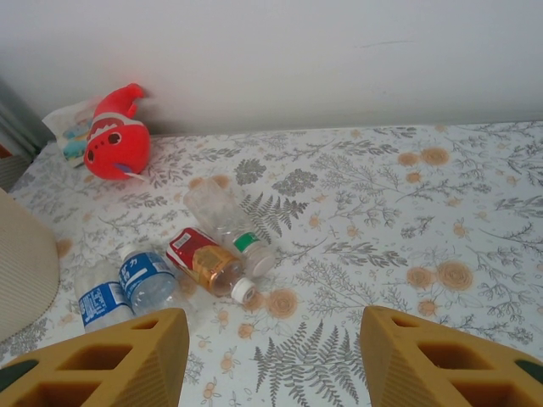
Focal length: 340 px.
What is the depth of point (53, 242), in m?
0.58
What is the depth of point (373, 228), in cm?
46.9
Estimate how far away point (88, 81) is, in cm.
70.0
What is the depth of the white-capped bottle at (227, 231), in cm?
47.6
